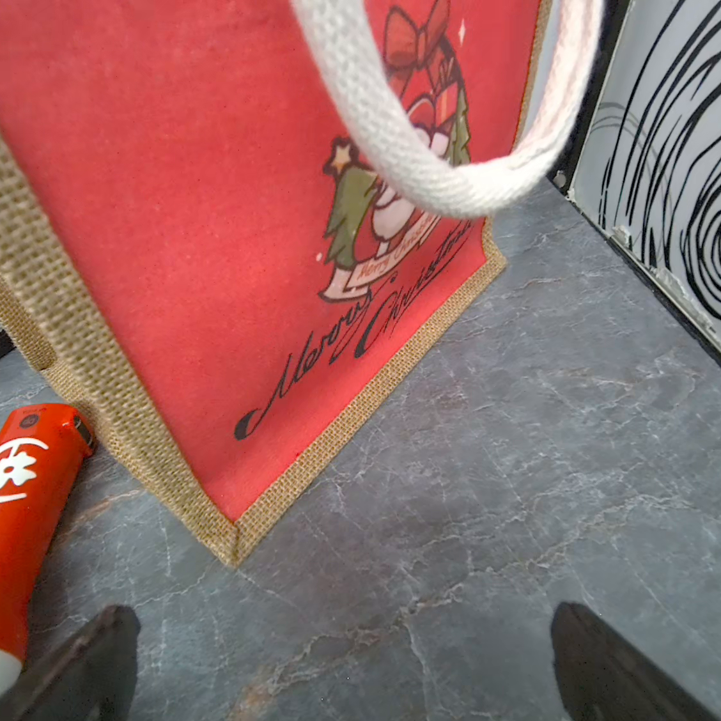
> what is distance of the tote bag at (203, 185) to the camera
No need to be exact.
about 103 mm
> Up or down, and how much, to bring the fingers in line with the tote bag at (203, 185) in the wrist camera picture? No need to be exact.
up by 81 mm
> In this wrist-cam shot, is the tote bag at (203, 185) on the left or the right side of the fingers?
left
